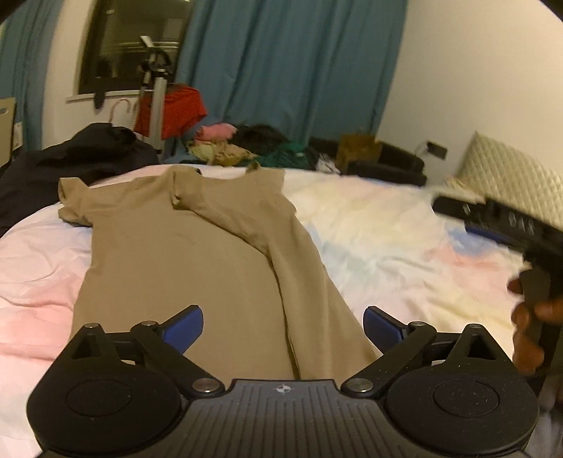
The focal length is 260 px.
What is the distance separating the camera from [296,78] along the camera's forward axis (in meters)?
1.52

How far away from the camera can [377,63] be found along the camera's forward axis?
164.3 centimetres

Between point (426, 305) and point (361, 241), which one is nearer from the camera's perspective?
point (426, 305)

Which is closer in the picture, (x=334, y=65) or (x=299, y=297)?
(x=299, y=297)

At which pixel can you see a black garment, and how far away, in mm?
(70, 158), 410 mm

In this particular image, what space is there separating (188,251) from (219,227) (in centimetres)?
8.7

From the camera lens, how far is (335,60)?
1.53m

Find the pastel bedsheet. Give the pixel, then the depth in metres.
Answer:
(387,239), 0.577 metres

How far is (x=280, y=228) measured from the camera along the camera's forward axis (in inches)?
18.20

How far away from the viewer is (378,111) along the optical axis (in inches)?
74.77

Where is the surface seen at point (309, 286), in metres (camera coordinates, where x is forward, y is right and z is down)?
(0.351, 0.035, 0.055)

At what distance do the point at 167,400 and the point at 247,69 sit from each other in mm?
1757

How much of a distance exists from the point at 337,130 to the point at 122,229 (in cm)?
188.4

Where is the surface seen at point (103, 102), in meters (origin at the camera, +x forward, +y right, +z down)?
(1.201, -1.177, -0.936)

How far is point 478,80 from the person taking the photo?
3.575ft

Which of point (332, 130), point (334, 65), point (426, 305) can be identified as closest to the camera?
point (426, 305)

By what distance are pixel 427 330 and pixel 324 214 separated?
1.746ft

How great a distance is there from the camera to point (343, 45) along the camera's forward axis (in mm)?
1478

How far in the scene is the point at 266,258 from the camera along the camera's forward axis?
15.84 inches

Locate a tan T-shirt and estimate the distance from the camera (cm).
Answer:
(197,253), 37.4 cm

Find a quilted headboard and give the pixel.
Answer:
(510, 175)
